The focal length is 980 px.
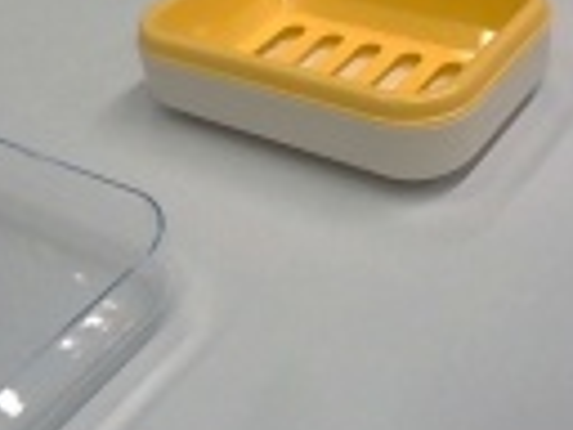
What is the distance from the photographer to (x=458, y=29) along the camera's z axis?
1.153 ft

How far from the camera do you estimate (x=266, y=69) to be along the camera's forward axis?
0.31 m

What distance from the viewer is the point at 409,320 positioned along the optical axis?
0.879ft

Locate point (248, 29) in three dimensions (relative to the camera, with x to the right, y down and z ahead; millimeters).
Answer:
(-15, -73, 378)

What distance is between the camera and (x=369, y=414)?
247mm

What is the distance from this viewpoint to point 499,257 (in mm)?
283

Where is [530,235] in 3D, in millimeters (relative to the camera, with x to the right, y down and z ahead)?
(72, 6, 288)

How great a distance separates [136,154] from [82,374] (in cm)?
10.8

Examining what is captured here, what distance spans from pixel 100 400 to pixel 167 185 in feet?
0.29

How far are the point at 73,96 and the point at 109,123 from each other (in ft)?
0.09

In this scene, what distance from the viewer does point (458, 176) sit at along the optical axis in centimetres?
31.4

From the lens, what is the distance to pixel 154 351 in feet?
0.89

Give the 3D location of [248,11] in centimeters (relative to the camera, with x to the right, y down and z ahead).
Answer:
(-1.5, -8.1, 38.0)

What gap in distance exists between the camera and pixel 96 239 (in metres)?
0.30

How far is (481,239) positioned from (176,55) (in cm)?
12.1

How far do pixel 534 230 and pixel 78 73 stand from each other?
0.660 feet

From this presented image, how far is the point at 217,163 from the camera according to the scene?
0.34m
